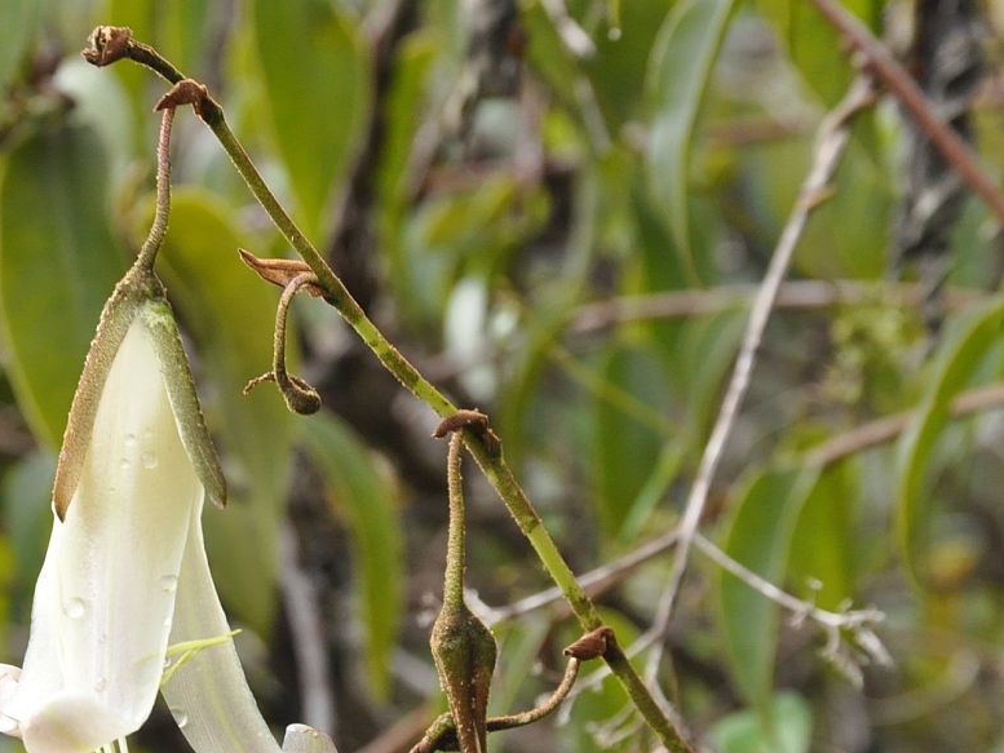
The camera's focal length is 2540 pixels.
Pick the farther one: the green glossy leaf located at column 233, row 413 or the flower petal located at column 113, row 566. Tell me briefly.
That would be the green glossy leaf.
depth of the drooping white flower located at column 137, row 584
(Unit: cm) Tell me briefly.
It's about 24.0 cm away.
